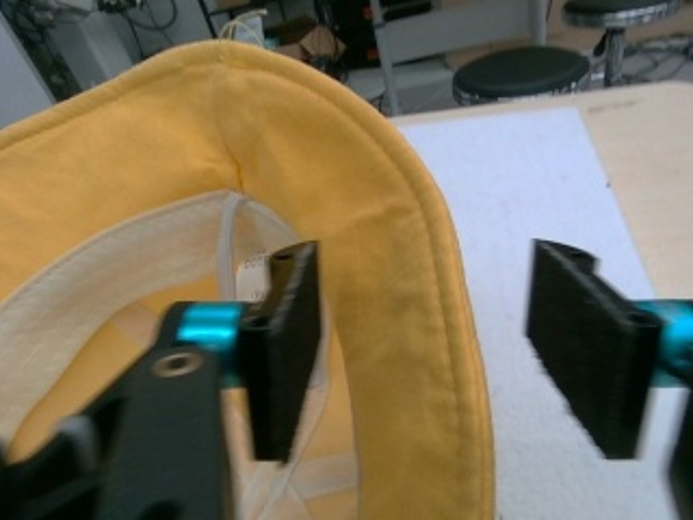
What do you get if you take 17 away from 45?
28
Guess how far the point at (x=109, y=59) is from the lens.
The picture puts the point at (x=109, y=59) at a depth of 291.5 cm.
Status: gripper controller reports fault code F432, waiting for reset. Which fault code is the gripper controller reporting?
F432
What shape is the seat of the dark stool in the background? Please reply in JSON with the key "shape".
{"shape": "round"}
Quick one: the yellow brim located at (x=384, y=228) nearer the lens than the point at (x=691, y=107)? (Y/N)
Y.
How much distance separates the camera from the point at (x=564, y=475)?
The point at (x=564, y=475) sits 15.1 cm from the camera.
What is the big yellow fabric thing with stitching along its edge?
A hat
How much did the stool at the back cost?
I can't tell the stool's price from a photo.
